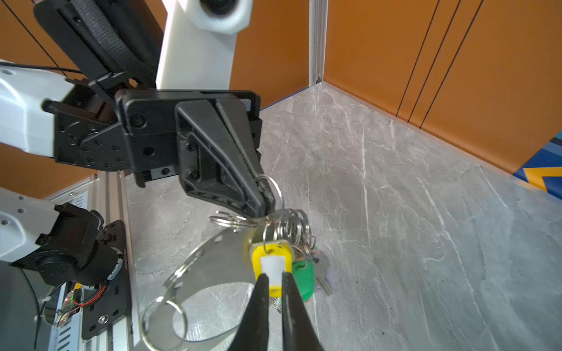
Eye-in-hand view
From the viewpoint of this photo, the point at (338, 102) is 0.64 meters away.
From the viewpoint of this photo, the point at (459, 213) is 0.37 meters away.
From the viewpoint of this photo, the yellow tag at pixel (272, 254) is 0.10 meters away.
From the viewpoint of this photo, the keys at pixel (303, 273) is 0.11 meters away.
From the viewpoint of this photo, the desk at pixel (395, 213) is 0.38 meters away.
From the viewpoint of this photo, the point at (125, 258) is 0.39 meters away.
